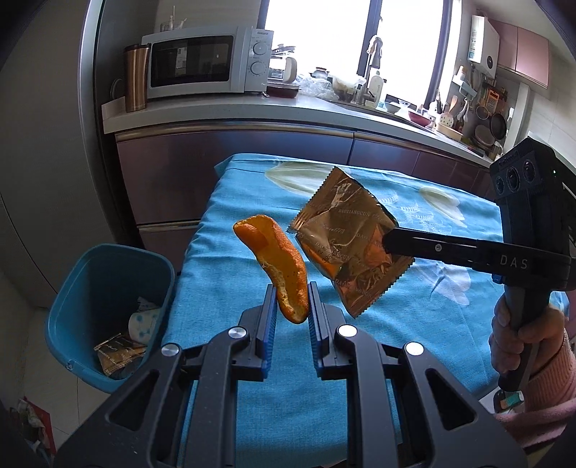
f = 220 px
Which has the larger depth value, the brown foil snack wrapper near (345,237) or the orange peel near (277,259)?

The brown foil snack wrapper is the more distant one.

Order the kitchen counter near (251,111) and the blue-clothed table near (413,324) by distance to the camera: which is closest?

The blue-clothed table is closest.

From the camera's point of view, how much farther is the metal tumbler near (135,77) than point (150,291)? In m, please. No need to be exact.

That's about 0.06 m.

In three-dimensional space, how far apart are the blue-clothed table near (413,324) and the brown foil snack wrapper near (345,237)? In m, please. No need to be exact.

roughly 0.12 m

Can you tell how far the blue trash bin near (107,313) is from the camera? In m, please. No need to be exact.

About 0.27 m.

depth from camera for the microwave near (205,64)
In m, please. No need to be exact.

The camera is 0.51 m from the microwave near (205,64).

